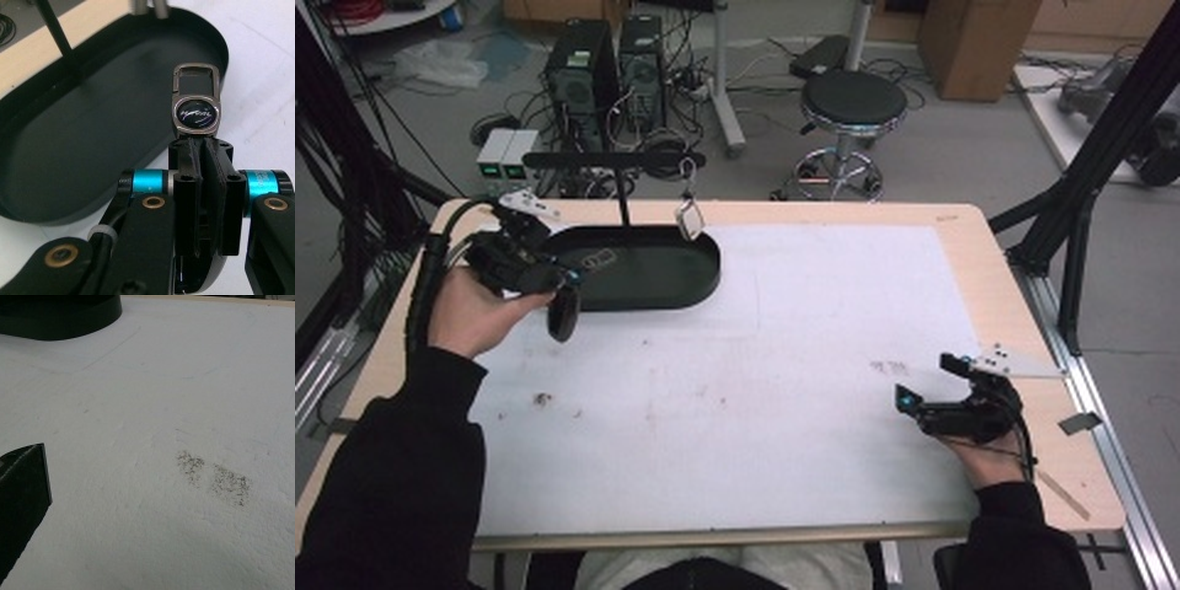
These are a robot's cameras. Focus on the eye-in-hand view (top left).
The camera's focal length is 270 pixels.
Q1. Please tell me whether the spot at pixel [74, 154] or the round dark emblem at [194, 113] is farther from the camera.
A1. the spot at pixel [74, 154]

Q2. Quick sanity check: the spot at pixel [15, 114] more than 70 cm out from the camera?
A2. no

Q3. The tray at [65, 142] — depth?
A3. 29.9 cm

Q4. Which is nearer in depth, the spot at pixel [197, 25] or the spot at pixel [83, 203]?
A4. the spot at pixel [83, 203]

